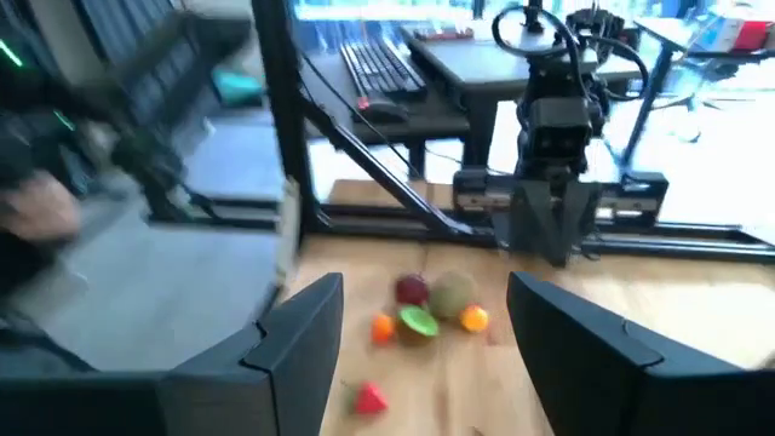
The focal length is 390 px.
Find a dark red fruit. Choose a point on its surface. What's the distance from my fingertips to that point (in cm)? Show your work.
Where the fingertips would meet: pixel (433, 284), depth ≈ 10.9 cm
Dark red fruit: pixel (413, 292), depth ≈ 49.6 cm
Ahead = object depth - fingertip depth = 49.6 - 10.9 = 38.7 cm
Right of the fingertips ≈ 1.3 cm
Down from the fingertips ≈ 7.6 cm
Straight-line distance = √(ahead² + right² + down²) = √(38.7² + 1.3² + 7.6²) = 39.5 cm
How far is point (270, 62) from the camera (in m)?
0.472
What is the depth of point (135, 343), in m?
1.385
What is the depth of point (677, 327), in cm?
49.0
